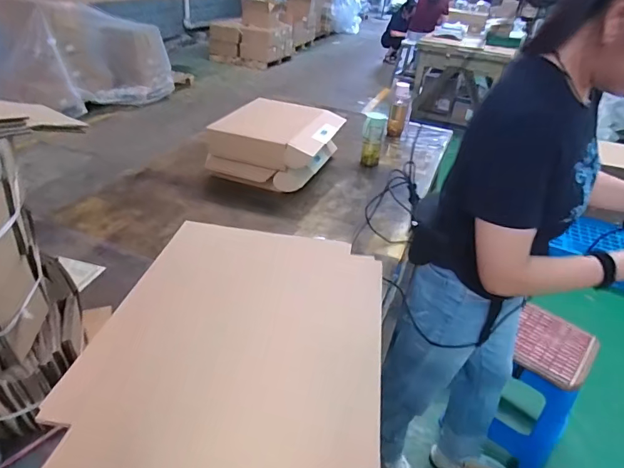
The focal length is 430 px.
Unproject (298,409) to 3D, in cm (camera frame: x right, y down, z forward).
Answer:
(-2.2, 28.5, 69.8)

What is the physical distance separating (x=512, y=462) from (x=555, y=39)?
4.117 ft

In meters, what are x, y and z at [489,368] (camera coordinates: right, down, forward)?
(0.472, 0.358, 1.121)

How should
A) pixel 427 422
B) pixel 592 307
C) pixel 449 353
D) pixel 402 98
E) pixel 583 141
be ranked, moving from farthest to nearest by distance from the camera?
1. pixel 592 307
2. pixel 402 98
3. pixel 427 422
4. pixel 449 353
5. pixel 583 141

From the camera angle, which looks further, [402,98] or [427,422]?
[402,98]

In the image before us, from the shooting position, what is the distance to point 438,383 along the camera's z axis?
1053 millimetres

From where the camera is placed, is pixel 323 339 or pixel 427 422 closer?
pixel 323 339

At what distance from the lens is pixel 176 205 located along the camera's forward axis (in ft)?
3.75

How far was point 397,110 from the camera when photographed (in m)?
1.70

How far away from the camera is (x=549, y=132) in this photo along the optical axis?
26.23 inches

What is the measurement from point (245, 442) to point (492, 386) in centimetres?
79.1

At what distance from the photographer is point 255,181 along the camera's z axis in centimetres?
124.8

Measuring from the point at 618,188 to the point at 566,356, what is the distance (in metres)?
0.61

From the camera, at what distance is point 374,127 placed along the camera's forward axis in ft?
4.77

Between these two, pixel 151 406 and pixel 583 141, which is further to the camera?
pixel 583 141

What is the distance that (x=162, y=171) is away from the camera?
1.33 m

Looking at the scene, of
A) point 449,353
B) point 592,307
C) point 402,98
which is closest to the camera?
point 449,353

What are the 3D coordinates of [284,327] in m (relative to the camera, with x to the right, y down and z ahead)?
(-0.047, 0.160, 0.739)

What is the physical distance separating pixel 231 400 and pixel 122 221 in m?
0.66

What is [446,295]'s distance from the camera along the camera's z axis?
89.0cm

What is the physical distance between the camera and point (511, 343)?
1118 millimetres

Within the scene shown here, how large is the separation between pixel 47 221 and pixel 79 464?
0.71 meters
